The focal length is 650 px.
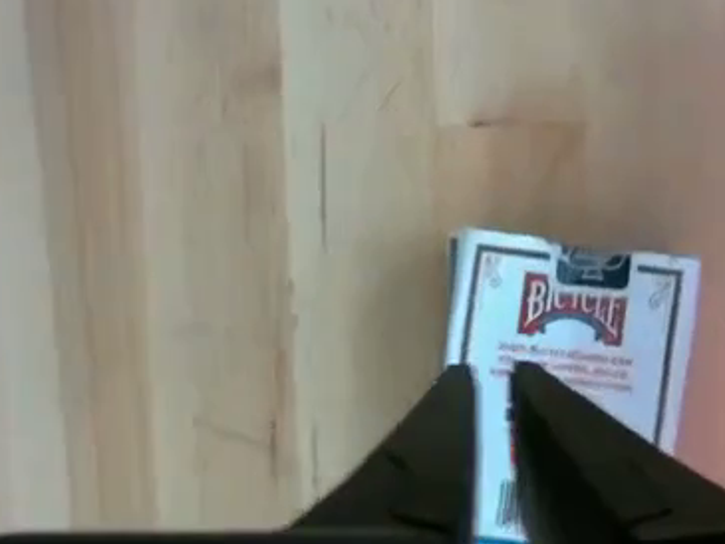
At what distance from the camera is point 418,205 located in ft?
0.64

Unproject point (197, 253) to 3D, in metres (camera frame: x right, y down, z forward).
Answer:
(-0.049, -0.006, 0.205)

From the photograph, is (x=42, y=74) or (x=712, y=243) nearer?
(x=712, y=243)

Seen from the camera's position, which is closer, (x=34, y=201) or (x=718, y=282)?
(x=718, y=282)

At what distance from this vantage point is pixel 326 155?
0.654 ft

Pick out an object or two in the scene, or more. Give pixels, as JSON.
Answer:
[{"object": "card box", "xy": [573, 382]}]

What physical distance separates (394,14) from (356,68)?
20 mm

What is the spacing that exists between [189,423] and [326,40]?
12.4 cm

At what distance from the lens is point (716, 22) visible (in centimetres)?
18.4

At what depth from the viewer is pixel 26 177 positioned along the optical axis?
0.690 ft

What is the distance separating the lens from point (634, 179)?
18.8 centimetres

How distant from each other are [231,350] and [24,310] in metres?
0.07

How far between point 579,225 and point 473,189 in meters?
0.03

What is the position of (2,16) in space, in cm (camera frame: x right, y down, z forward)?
(-10.7, -7.7, 21.0)

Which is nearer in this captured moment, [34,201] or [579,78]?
[579,78]

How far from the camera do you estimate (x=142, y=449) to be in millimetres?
208

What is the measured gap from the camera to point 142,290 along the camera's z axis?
207mm

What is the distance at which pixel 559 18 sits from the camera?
0.19m
